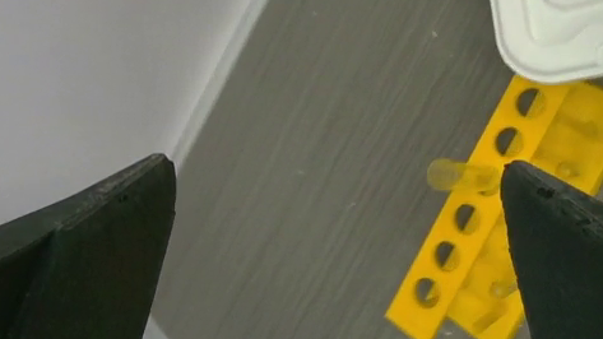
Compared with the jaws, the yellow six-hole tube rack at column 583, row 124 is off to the right.
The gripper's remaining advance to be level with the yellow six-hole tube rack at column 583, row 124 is 0.18 meters.
